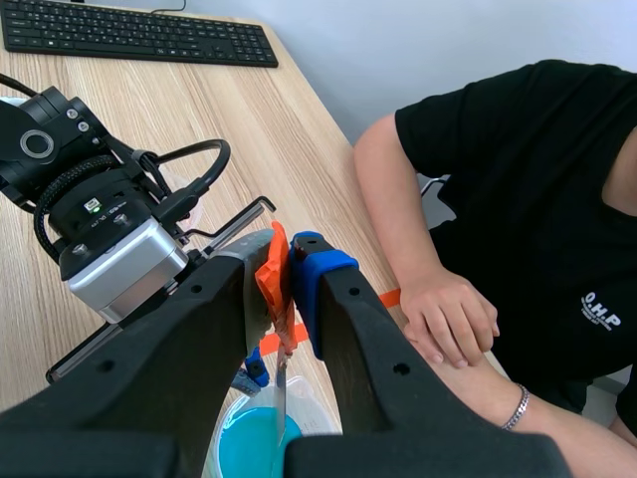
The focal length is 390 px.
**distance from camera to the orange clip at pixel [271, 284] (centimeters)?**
10.6 centimeters

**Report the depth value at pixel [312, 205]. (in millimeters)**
564 millimeters

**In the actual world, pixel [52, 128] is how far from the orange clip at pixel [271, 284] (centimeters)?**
19.9 centimeters

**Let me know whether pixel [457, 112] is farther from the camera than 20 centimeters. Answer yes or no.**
Yes

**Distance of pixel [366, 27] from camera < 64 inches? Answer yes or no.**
Yes

